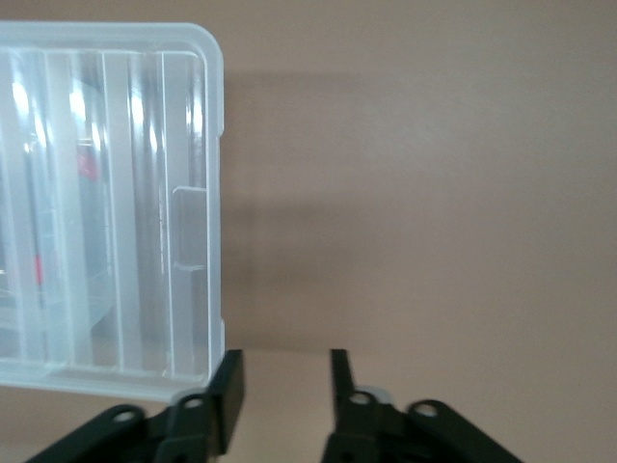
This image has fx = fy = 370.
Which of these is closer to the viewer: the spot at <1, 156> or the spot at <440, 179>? The spot at <1, 156>, I think.
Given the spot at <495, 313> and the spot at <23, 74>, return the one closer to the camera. It looks like the spot at <23, 74> is nearer.
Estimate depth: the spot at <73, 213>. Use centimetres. About 43.3 centimetres from the camera.
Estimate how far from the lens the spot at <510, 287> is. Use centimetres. 54.2 centimetres.
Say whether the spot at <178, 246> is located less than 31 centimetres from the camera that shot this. no
